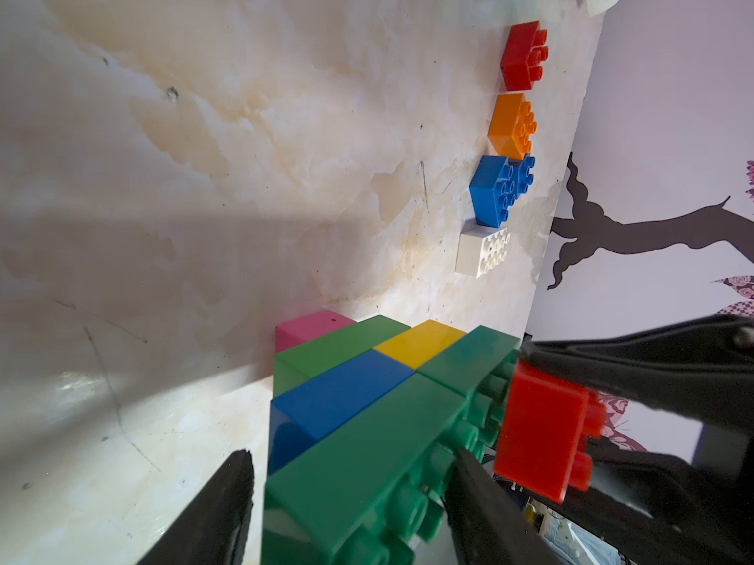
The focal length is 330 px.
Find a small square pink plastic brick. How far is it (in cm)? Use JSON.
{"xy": [307, 328], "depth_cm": 13.9}
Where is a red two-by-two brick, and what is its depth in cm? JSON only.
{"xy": [555, 411], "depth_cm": 9.5}
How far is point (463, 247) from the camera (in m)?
0.272
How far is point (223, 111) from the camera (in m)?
0.101
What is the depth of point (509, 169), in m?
0.263
